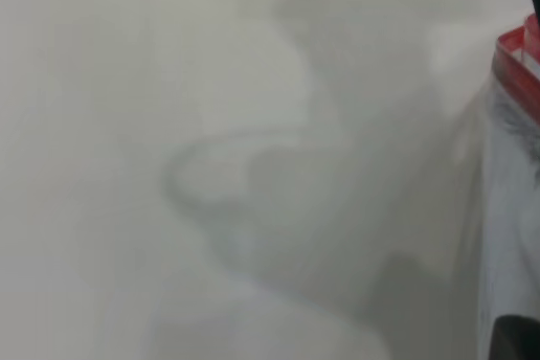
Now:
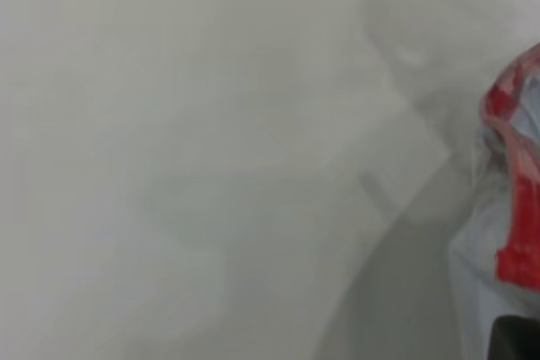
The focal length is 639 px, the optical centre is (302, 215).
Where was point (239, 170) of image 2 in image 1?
[204, 235]
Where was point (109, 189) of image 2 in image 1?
[69, 290]
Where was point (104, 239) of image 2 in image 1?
[72, 347]
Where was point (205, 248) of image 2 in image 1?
[181, 333]
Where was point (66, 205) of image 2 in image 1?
[27, 318]
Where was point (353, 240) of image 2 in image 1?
[338, 288]
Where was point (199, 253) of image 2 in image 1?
[175, 341]
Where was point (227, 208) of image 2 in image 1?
[198, 282]
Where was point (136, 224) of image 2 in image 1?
[104, 323]
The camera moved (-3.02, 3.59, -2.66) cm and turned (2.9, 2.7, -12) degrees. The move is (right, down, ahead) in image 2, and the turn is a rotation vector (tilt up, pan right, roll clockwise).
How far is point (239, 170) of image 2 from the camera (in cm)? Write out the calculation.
Same point in image 1: (204, 235)
Lens distortion: small
With the camera's turn undone = (204, 235) rotated by (-2.9, -2.7, 12) degrees = (167, 243)
Disparity in y = 243 - 170 = 73 px
Pixels from centre = 243 - 215 = 28 px
Depth = (focal length · move down - pixels from centre · move ahead) / disparity = (639 · 3.59 - 28 · (-2.66)) / 73 = (2294.01 - (-74.48)) / 73 = 2368.49 / 73 = 32.4 cm
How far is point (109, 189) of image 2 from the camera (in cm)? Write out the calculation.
Same point in image 1: (69, 290)
Lens distortion: small
With the camera's turn undone = (69, 290) rotated by (-2.9, -2.7, 12) degrees = (19, 270)
Disparity in x = 19 - 109 = -90 px
Pixels from centre = 19 - 302 = -283 px
Depth = (focal length · move right - pixels from centre · move ahead) / disparity = (639 · (-3.02) - (-283) · (-2.66)) / (-90) = (-1929.78 - 752.78) / (-90) = -2682.56 / (-90) = 29.8 cm
